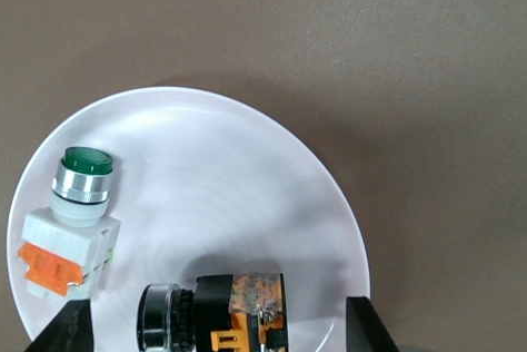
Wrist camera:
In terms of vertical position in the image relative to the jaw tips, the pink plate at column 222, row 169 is further up.
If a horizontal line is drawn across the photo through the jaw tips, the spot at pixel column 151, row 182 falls above it.
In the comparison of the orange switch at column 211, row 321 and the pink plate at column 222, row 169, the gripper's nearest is the orange switch.
